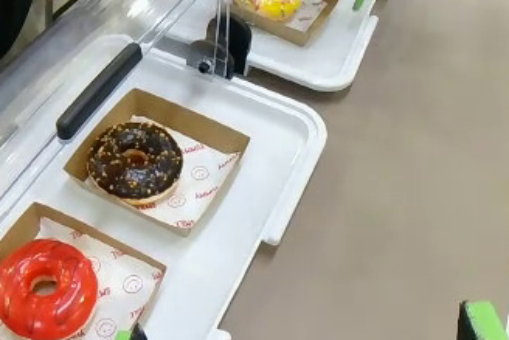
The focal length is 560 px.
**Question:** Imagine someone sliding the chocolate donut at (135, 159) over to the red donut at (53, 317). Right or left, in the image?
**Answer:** left

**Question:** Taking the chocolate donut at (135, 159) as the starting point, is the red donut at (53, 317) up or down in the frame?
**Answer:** down

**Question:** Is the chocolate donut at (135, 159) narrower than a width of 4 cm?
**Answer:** Nope

